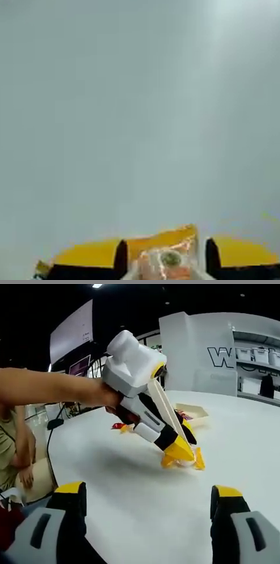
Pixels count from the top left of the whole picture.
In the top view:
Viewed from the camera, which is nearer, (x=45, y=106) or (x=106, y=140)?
(x=106, y=140)

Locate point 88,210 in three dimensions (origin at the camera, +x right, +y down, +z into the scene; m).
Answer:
(-0.036, 0.048, 0.183)

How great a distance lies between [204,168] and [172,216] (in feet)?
0.143

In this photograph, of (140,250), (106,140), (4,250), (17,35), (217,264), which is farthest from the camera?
(17,35)

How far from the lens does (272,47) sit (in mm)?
290

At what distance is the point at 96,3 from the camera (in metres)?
0.526

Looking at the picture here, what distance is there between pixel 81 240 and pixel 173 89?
162mm

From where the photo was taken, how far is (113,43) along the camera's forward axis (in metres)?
0.357

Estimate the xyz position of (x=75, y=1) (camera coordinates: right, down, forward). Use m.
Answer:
(-0.157, -0.317, 0.575)

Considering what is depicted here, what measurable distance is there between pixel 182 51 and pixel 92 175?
191 millimetres

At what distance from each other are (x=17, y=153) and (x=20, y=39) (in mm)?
314

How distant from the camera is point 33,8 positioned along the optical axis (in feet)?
2.032

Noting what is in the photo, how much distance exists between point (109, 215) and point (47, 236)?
0.045m

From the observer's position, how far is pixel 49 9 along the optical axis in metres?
0.568

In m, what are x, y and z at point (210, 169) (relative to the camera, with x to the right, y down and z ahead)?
(0.049, 0.021, 0.188)

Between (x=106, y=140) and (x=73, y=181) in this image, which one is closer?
(x=73, y=181)

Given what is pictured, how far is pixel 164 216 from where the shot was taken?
169 millimetres

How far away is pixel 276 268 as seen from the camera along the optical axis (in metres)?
0.075

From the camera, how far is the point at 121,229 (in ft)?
0.551

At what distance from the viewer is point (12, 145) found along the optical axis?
24.4 centimetres

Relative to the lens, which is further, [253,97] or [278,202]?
[253,97]

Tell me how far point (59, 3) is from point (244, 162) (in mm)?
603

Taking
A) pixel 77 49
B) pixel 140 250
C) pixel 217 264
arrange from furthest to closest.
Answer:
pixel 77 49 > pixel 140 250 > pixel 217 264
